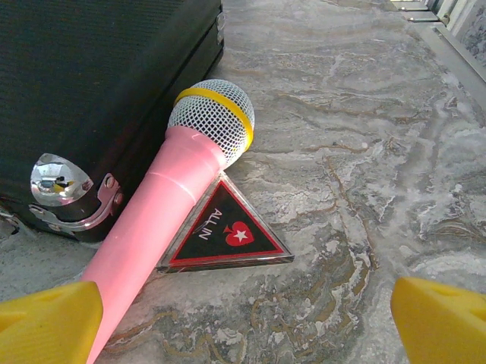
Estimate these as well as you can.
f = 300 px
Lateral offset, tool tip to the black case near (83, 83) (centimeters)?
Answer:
Left by 8 centimetres
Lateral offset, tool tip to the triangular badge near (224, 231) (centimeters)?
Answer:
Left by 1 centimetre
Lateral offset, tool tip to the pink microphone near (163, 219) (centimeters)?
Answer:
Left by 4 centimetres
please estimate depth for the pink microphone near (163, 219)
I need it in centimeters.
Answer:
14 centimetres
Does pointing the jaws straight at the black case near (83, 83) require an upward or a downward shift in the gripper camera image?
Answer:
Up
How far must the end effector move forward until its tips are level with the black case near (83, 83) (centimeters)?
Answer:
8 centimetres
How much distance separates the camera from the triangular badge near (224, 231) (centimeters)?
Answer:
16 centimetres
